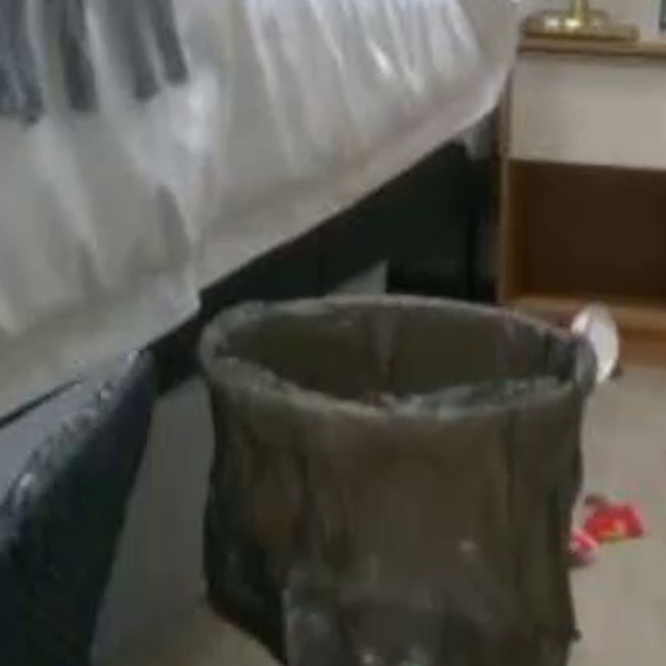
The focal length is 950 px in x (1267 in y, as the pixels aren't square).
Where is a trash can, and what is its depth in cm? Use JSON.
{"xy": [397, 436], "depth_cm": 47.7}
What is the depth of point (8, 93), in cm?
48.8
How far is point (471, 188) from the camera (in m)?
1.69
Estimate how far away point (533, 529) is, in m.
0.52
